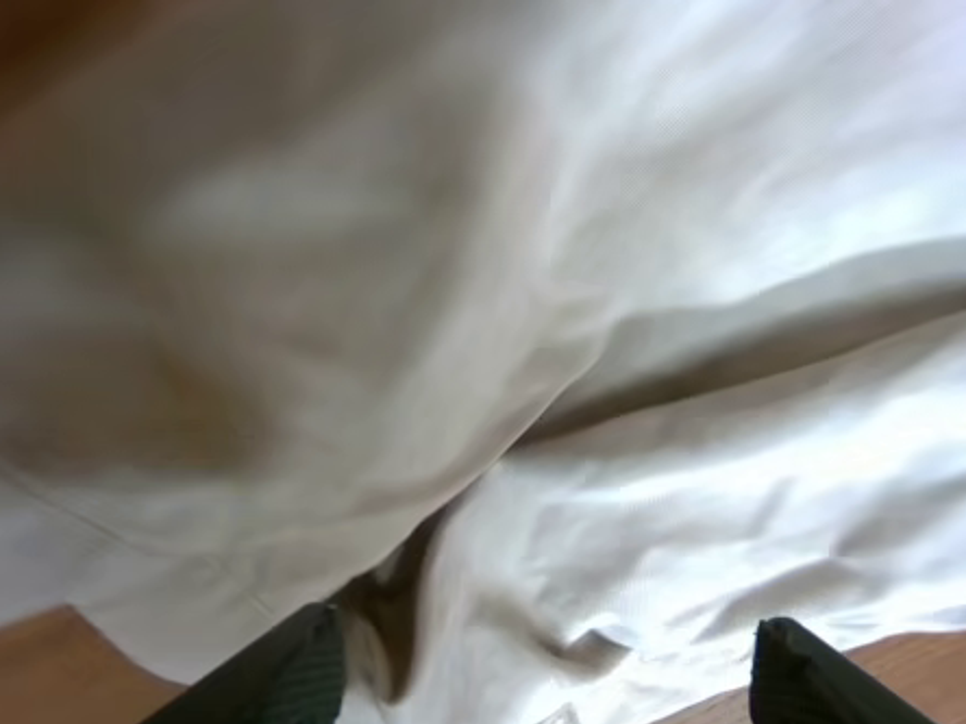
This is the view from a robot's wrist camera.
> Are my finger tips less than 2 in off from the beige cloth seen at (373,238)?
no
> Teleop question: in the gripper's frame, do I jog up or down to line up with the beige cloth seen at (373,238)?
up
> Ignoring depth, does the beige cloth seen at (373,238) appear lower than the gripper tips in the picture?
no
